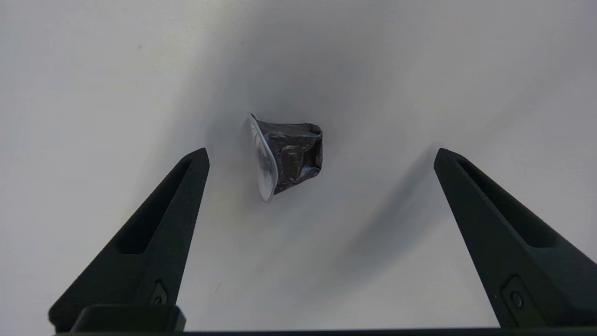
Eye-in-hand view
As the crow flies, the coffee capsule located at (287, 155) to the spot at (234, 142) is 3.1 cm.
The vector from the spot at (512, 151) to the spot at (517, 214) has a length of 6.2 cm.
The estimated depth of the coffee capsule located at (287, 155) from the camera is 11.1 cm.
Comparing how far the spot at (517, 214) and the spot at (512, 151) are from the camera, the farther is the spot at (512, 151).
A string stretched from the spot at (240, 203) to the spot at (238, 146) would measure 3.2 cm.
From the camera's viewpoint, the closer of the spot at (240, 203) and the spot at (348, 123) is the spot at (348, 123).
